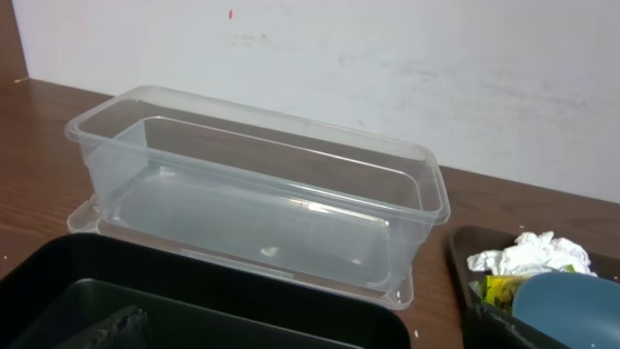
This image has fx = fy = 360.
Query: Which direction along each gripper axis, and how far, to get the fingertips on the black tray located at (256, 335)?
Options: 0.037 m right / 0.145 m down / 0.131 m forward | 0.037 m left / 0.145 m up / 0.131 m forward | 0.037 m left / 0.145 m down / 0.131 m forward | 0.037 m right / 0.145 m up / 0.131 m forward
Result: 0.037 m left / 0.145 m down / 0.131 m forward
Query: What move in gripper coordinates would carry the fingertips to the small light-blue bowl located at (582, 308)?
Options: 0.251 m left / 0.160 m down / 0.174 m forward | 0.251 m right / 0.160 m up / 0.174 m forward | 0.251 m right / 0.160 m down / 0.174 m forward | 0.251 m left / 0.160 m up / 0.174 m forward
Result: 0.251 m right / 0.160 m down / 0.174 m forward
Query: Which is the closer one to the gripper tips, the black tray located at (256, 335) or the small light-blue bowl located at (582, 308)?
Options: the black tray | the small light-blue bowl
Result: the black tray
